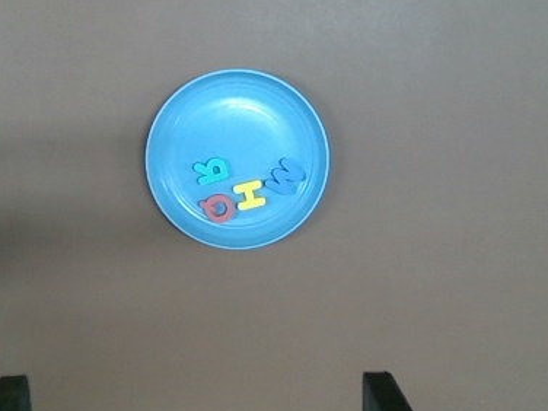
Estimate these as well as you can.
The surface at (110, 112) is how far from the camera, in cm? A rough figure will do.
Approx. 61 centimeters.
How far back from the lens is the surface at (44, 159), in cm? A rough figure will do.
Approx. 62 centimeters.
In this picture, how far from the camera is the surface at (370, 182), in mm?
Approx. 645 millimeters.
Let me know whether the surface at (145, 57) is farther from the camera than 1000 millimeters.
No.
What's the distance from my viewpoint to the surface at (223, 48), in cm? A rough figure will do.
Approx. 60 centimeters.
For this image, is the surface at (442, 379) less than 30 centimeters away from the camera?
No.
